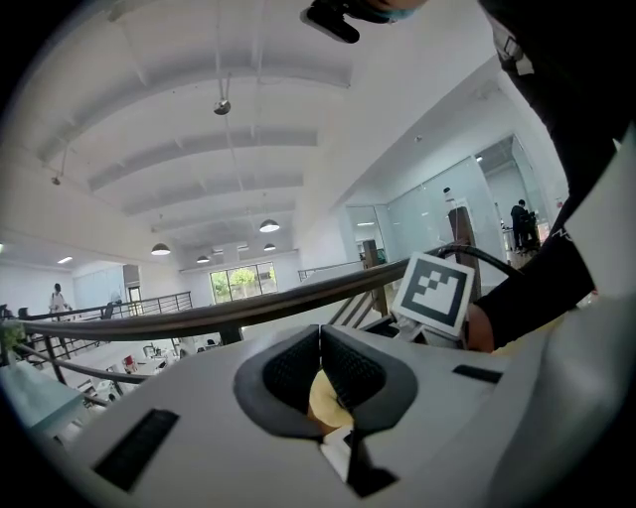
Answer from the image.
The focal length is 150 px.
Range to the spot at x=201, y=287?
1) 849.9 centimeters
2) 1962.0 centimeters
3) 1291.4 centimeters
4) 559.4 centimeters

4

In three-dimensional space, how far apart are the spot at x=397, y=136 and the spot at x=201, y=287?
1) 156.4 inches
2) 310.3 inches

2

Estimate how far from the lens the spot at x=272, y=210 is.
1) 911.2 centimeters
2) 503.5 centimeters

2

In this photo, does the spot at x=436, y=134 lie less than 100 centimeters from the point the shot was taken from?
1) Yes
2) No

2

